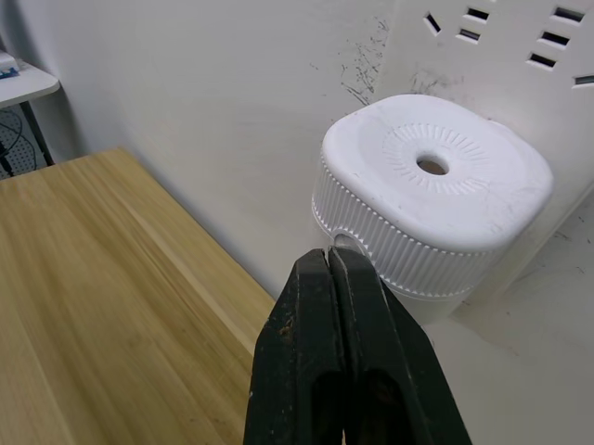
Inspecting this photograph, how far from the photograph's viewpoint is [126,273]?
0.384 metres

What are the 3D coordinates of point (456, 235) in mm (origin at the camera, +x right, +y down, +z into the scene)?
(35, 3, 79)

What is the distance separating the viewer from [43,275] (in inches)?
14.53

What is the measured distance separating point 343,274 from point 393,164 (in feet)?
0.112

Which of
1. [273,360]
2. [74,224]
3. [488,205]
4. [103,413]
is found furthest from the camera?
[74,224]

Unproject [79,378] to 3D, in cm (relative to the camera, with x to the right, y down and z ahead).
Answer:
(-18.1, 13.2, 29.9)

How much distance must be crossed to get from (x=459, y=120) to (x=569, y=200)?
48 mm

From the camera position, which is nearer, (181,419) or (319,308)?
(319,308)

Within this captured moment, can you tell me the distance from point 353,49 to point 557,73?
0.347 feet

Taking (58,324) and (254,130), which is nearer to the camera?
(254,130)

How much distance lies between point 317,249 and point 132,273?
34.5cm

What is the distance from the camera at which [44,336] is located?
1.058 ft

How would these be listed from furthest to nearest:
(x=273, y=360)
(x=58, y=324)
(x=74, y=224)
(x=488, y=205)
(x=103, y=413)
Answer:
(x=74, y=224) → (x=58, y=324) → (x=103, y=413) → (x=488, y=205) → (x=273, y=360)

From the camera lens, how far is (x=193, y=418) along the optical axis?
0.288m

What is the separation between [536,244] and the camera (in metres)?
0.127

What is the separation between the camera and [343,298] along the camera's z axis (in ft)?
0.238

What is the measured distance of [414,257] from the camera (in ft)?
0.275

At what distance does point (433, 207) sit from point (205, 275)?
34.3 centimetres

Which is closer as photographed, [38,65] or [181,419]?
[181,419]

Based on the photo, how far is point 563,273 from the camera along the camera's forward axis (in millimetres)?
150

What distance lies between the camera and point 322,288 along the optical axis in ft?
0.244

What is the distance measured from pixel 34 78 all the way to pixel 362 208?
940mm

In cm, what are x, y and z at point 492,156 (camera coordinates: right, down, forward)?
(5.4, -1.8, 9.9)
